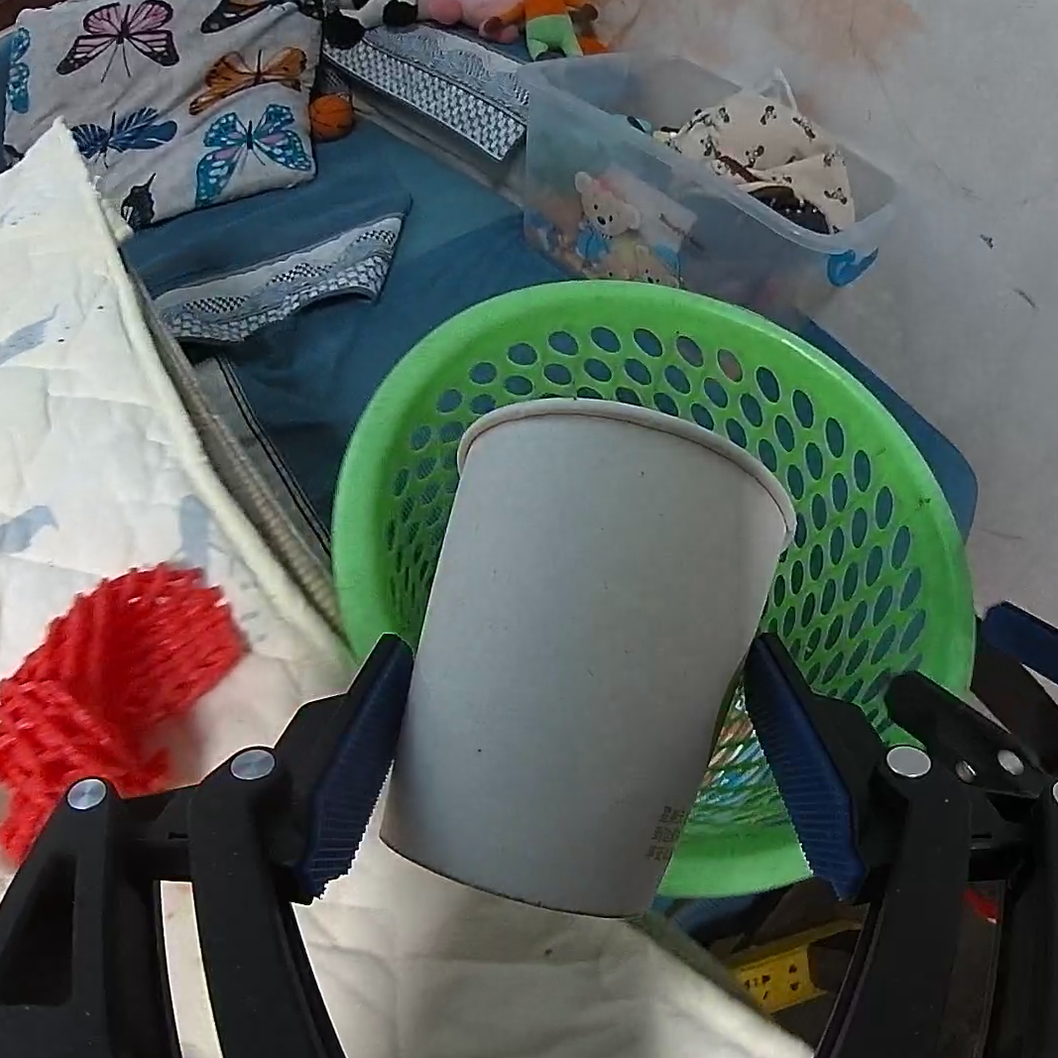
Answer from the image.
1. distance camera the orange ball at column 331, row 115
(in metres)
0.863
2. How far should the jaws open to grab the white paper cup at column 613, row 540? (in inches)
2.1
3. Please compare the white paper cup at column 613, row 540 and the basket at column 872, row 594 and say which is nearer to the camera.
white paper cup
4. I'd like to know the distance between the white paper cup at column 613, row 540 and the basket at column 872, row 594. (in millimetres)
248
